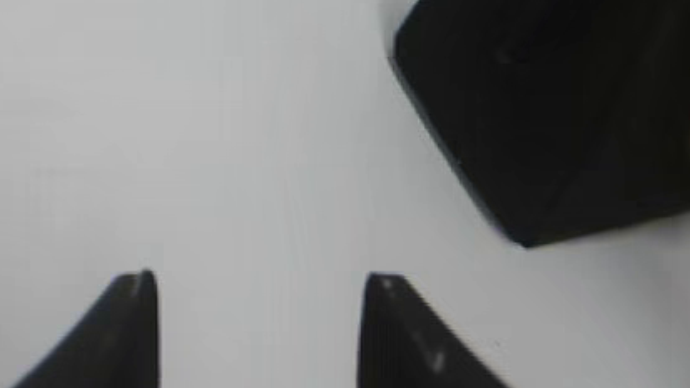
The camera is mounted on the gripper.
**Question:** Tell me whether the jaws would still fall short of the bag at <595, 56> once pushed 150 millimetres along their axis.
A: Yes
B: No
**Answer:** A: Yes

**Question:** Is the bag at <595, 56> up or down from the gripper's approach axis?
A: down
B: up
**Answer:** A: down

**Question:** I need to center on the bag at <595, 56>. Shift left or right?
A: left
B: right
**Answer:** B: right

